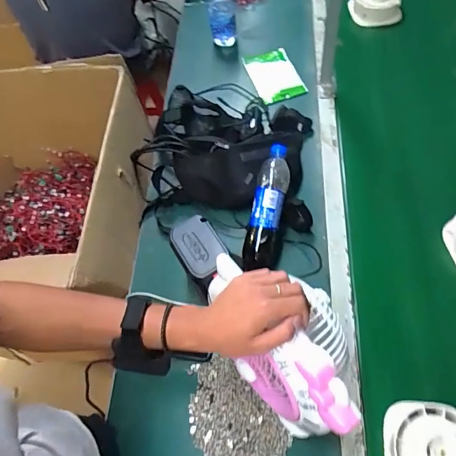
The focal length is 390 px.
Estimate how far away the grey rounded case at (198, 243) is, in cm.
65.0
